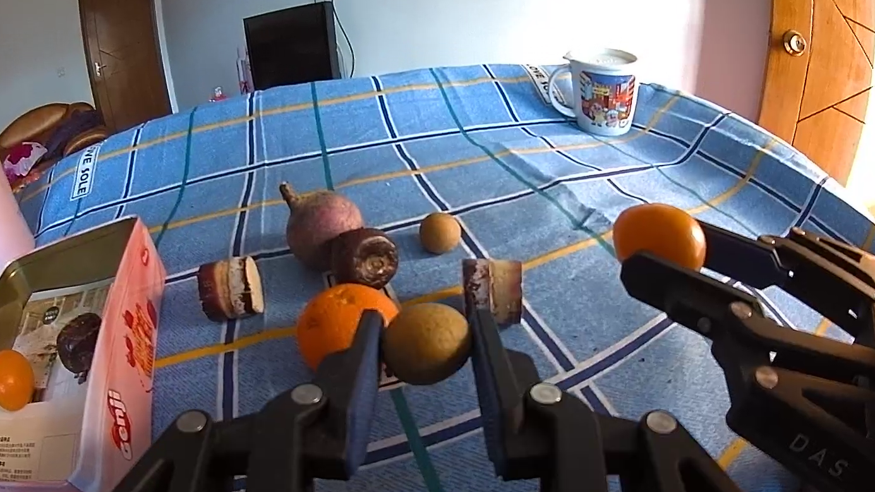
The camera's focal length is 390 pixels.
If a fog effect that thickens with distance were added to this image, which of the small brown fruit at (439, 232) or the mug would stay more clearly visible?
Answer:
The small brown fruit
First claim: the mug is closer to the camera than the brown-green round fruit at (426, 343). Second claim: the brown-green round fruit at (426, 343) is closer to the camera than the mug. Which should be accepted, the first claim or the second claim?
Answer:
The second claim
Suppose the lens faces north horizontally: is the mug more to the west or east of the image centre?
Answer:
East
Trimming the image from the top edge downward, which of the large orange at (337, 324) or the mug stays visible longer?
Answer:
The large orange
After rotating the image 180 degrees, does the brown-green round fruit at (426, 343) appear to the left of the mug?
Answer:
No
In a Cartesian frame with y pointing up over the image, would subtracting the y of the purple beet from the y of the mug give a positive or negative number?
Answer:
Positive
